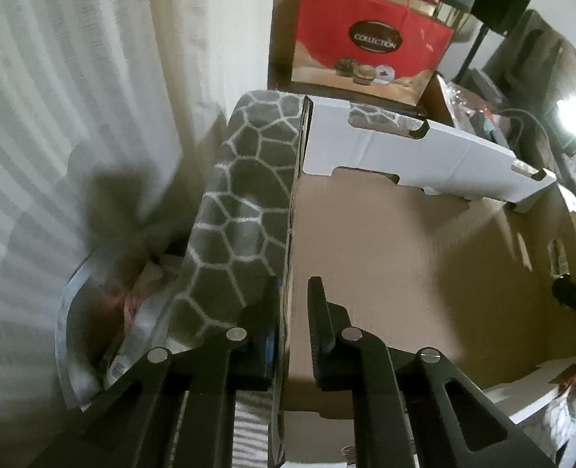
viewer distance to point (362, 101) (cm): 52.1
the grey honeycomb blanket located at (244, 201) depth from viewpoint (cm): 17.4
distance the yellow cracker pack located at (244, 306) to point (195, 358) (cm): yellow cracker pack not found
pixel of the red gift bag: (370, 56)
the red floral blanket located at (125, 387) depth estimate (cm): not in frame
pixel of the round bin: (87, 306)
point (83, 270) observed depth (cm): 28.0
